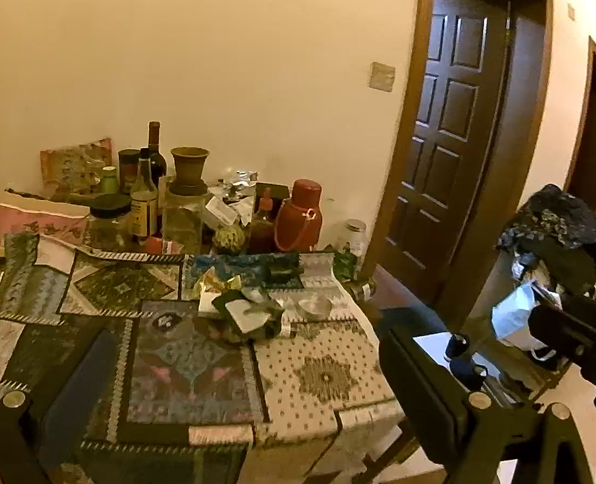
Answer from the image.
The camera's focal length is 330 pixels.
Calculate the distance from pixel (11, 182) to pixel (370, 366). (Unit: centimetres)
Just about 107.6 cm.
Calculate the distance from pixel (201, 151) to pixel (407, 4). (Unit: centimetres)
Just about 82.4 cm.
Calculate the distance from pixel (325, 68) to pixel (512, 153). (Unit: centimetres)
Just about 108.7 cm.
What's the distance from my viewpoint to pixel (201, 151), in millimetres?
668 mm or so.
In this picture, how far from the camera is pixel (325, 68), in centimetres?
87.2 cm.
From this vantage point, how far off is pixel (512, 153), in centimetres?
I'd say 134.2 cm.
